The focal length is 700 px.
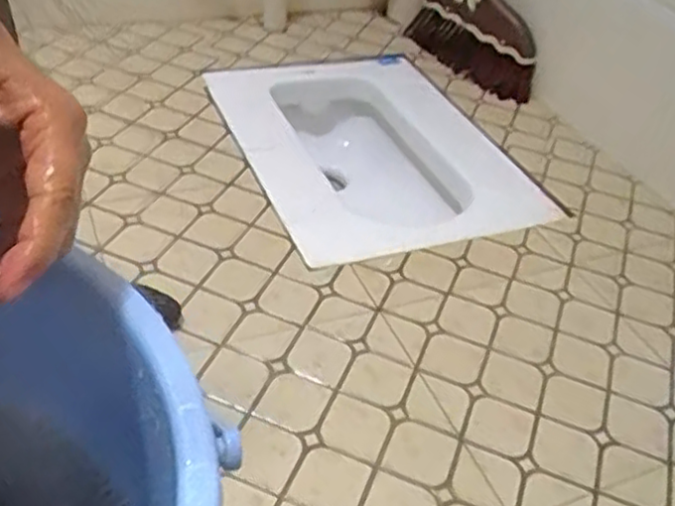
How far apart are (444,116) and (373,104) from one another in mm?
155

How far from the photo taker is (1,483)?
400 millimetres

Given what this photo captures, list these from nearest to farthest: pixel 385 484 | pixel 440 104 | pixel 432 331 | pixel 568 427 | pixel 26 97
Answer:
pixel 26 97 → pixel 385 484 → pixel 568 427 → pixel 432 331 → pixel 440 104

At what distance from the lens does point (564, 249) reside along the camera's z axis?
1006mm

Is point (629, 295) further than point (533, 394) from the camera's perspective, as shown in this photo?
Yes

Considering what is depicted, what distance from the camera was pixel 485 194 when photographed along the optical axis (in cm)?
112.6

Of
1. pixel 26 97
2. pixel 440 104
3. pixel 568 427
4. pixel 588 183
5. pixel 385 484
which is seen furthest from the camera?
pixel 440 104

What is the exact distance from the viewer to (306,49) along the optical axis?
1.382 metres

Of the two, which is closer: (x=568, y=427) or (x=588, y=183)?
(x=568, y=427)

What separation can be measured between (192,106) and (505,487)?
0.786m

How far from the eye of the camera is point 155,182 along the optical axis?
3.338 feet

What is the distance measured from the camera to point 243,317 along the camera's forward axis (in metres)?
0.837

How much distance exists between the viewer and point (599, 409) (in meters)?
0.791

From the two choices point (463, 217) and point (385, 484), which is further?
point (463, 217)

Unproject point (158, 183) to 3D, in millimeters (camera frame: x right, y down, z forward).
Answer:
(-259, -101, 1014)

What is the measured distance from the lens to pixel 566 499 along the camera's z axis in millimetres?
702

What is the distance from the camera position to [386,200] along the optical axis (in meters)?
1.334

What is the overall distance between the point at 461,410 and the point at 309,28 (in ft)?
3.031

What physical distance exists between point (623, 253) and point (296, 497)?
60.7 cm

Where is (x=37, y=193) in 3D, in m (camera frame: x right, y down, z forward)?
(-0.120, -0.024, 0.281)

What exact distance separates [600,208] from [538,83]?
1.048ft

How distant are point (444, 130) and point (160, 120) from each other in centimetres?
47.2

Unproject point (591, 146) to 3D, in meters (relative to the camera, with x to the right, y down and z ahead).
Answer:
(0.441, -0.186, 1.220)
